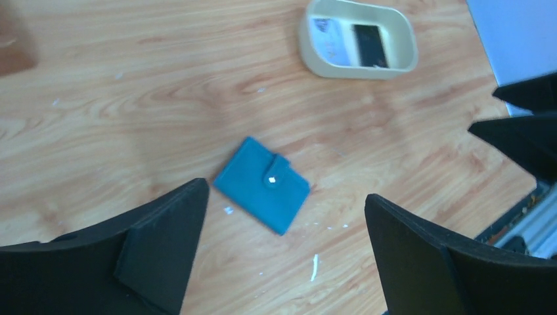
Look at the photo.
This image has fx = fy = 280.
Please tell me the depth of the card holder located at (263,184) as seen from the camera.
0.337 metres

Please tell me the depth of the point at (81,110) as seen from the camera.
0.290 metres

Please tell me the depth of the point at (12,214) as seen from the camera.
0.258 metres

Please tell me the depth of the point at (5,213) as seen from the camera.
0.256 metres

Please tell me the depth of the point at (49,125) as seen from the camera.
0.278 metres

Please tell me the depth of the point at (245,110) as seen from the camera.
0.362 metres

